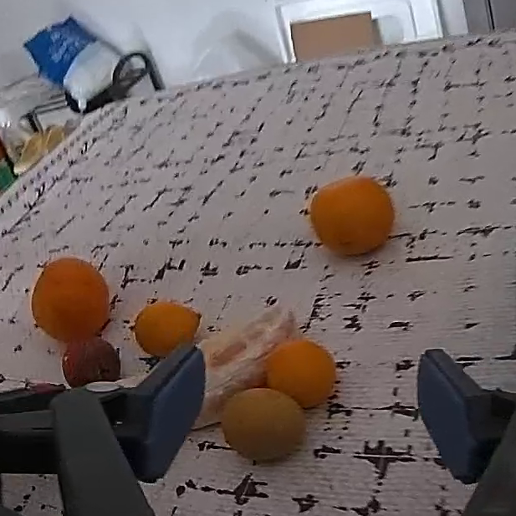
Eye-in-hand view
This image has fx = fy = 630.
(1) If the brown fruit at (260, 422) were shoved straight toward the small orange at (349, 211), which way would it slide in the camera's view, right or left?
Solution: right
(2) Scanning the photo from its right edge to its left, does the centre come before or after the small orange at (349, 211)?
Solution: after
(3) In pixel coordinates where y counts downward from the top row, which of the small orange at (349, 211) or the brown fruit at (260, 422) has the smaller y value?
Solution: the small orange
